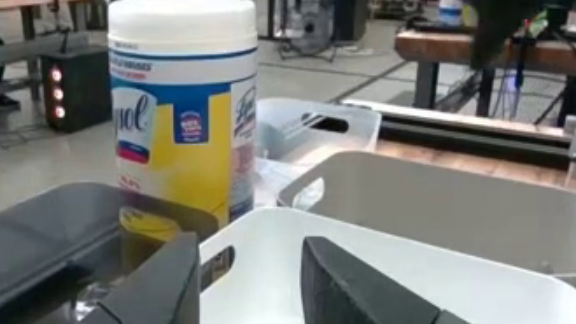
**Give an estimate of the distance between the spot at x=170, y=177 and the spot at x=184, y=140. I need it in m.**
0.029

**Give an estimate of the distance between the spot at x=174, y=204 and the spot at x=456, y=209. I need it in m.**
0.233

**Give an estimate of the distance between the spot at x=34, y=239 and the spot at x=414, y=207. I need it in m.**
0.308

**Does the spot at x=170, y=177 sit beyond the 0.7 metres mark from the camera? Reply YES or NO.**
NO

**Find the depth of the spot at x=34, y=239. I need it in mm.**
376

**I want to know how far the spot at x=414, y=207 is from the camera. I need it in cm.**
49.9

